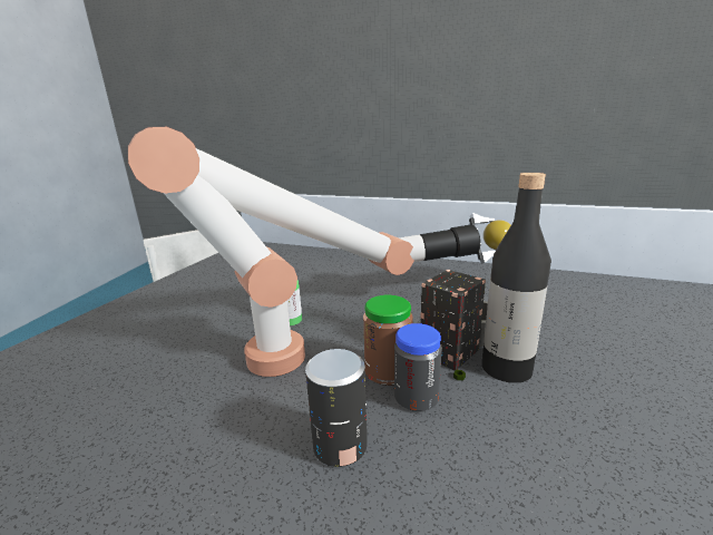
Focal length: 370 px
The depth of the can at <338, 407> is 39 cm.
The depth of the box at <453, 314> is 56 cm.
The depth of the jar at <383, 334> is 52 cm.
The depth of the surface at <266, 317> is 57 cm.
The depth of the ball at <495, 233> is 80 cm.
